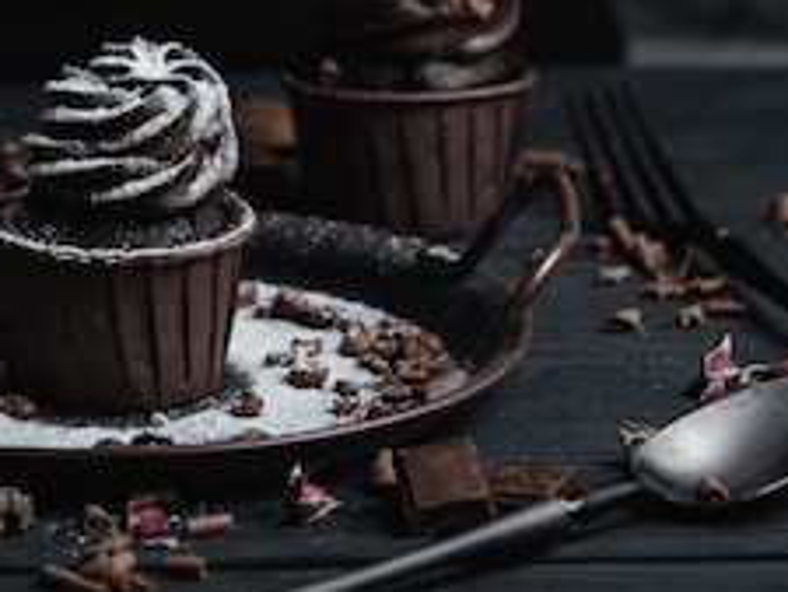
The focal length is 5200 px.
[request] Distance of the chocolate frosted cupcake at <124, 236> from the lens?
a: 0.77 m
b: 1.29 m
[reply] b
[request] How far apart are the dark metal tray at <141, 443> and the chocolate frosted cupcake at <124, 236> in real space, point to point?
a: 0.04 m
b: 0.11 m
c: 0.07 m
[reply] c
